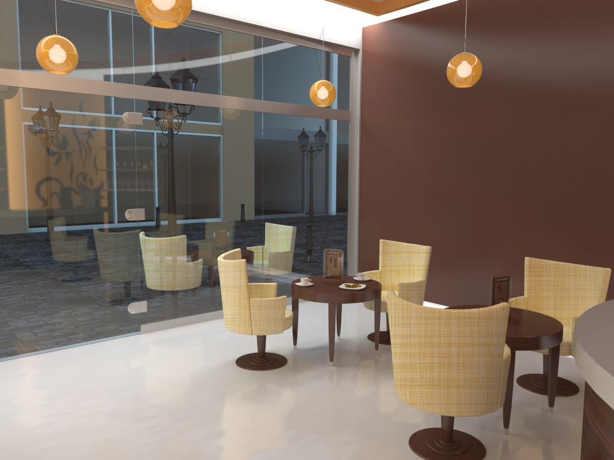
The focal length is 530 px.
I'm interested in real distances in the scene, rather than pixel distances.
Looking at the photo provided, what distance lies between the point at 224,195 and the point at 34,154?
6.88 ft

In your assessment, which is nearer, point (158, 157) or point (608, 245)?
point (608, 245)

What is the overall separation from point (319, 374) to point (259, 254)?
2404mm

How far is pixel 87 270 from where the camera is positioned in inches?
210

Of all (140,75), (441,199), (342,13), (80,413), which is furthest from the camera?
(342,13)

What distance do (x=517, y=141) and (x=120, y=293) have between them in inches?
179

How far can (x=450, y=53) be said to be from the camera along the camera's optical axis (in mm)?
6422

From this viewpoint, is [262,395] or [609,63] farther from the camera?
[609,63]

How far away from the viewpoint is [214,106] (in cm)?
611

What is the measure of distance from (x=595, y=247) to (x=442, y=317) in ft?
9.84

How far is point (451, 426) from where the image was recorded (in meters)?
3.35

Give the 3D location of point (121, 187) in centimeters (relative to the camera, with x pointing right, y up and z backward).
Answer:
(-191, 44, -548)

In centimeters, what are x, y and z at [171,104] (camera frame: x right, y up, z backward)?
(-147, 136, -578)

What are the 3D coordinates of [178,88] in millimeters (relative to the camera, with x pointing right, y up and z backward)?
(-1400, 1551, -5816)

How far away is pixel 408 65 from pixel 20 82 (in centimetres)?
451

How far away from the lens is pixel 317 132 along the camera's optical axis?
7.19 meters

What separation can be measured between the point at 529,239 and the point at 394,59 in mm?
2997

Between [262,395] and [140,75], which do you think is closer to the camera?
[262,395]

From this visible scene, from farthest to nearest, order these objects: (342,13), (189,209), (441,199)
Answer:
(342,13) > (441,199) > (189,209)

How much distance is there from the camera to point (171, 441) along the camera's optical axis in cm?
344

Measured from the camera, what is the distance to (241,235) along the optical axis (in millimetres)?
6517

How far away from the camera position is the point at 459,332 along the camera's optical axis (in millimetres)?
2941

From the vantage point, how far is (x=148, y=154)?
5.65 metres
